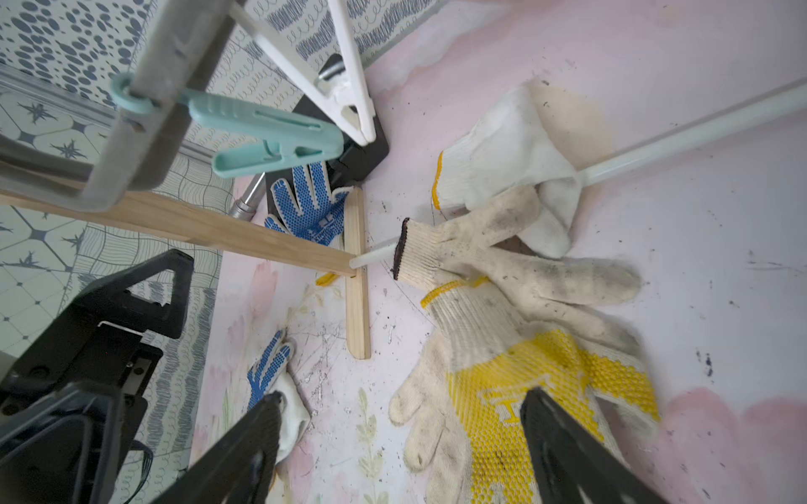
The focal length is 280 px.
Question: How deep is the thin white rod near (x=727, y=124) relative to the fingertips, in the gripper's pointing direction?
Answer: Close to 5.5 in.

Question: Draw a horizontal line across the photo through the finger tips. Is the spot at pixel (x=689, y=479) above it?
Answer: No.

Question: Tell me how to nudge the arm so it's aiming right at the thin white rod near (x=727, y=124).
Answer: Shift it 8.5 in to the right and 2.8 in up.

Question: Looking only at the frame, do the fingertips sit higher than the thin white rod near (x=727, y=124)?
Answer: No.

